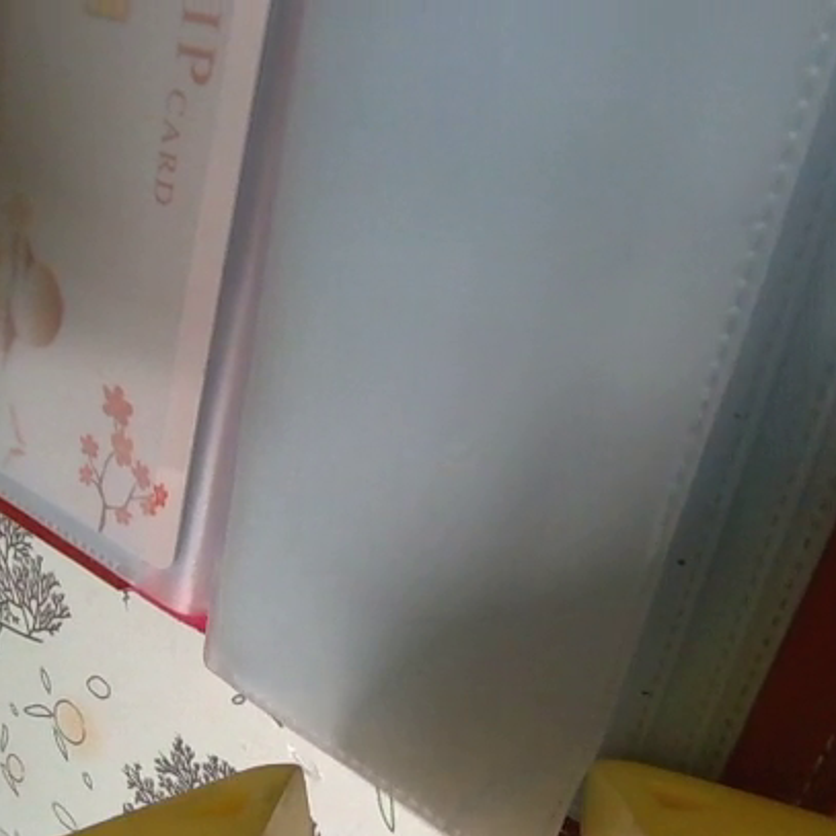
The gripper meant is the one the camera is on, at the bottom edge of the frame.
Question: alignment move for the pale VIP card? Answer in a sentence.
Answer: Shift 4.5 centimetres left and 7.3 centimetres up.

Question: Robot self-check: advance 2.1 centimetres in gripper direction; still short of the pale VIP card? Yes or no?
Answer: Yes.

